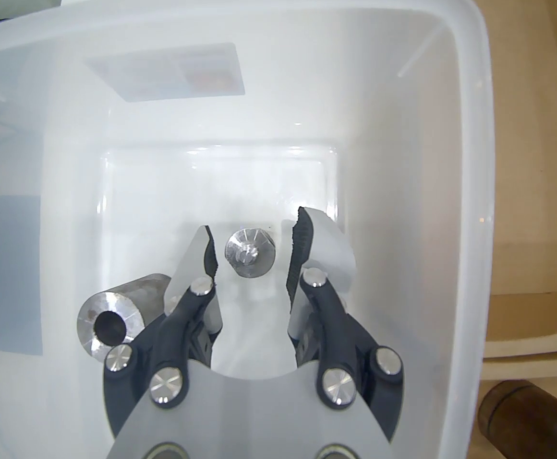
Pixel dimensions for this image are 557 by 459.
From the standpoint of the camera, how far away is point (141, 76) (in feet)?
0.294

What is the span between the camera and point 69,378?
156mm

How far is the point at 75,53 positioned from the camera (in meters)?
0.074

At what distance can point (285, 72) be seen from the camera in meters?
0.091

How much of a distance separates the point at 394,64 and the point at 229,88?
0.067m

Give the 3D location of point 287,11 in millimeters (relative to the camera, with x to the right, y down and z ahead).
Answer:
(3, -64, 64)

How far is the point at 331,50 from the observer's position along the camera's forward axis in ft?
0.259

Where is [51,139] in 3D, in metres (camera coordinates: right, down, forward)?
(-0.143, -0.056, 0.129)

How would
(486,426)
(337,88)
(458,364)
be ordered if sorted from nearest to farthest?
(458,364)
(337,88)
(486,426)

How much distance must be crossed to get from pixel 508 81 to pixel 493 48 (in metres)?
0.027

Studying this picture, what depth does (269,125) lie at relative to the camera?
13.8 centimetres

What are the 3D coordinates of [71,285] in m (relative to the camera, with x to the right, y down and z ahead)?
(-0.152, 0.041, 0.156)

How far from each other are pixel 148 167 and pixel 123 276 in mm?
80

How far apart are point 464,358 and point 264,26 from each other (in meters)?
0.114

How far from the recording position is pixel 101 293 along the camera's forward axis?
110 millimetres

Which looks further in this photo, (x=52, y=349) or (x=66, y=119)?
(x=52, y=349)

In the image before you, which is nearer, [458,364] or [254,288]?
[458,364]

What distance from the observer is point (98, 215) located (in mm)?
157

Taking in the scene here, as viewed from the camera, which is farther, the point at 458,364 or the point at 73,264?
the point at 73,264

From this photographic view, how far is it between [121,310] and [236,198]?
3.66 inches

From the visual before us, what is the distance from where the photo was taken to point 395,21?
66 millimetres

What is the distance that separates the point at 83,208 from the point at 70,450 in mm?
196

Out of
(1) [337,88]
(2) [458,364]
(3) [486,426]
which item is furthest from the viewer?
(3) [486,426]
